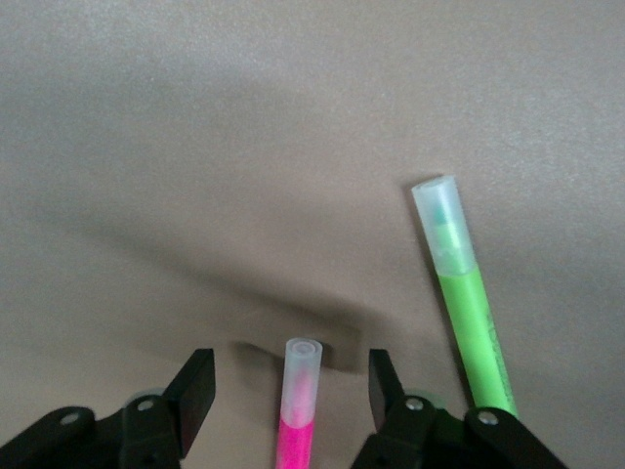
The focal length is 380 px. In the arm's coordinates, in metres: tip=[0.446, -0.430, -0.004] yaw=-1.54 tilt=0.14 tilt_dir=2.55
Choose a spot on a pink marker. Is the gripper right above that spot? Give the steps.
Pink marker: at (298, 410)
Where the gripper would land: (291, 381)
Error right in the image: about 0.003 m
Error up in the image: about -0.012 m
Image right, in the arm's axes = (cos(yaw), sin(yaw)) = (cos(-1.54), sin(-1.54)) = (0.031, -1.000)
Image up, in the arm's axes = (-sin(yaw), cos(yaw)) = (1.000, 0.031)
Move = error right * image right + error up * image up = 0.003 * (0.031, -1.000) + (-0.012) * (1.000, 0.031) = (-0.012, -0.003) m
New position = tip + move = (0.446, -0.430) + (-0.012, -0.003) = (0.434, -0.433) m
Length of the move = sqrt((-0.012)^2 + (-0.003)^2) = 0.012 m
Lined up (within 0.02 m)? 0.012 < 0.02, so yes
